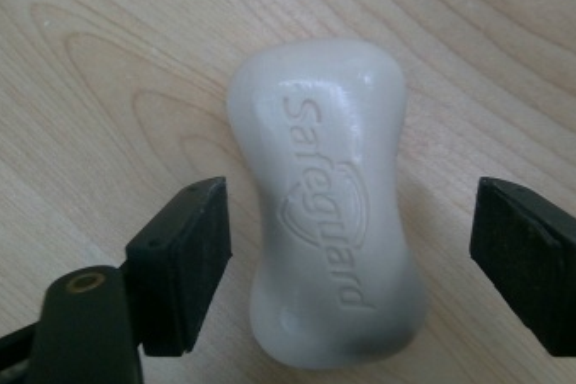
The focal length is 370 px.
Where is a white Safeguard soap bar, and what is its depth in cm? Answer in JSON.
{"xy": [316, 92], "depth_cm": 9.3}
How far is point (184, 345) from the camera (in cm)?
6.8
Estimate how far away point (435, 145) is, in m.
0.125
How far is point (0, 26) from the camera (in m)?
0.123
